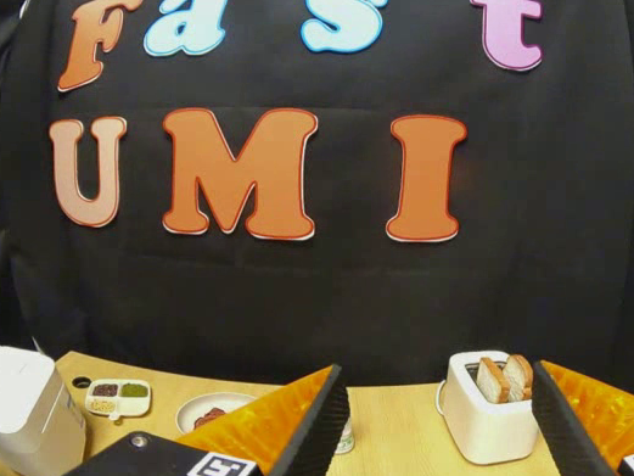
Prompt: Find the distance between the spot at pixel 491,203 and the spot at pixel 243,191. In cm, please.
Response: ~55.7cm

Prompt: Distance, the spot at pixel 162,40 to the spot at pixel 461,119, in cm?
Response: ~77.9cm

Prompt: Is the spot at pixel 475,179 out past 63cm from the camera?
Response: yep

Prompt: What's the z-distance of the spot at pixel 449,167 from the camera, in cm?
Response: ~79.3cm

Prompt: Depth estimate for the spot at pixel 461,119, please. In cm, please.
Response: ~76.7cm

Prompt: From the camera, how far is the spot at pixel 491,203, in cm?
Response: ~79.8cm

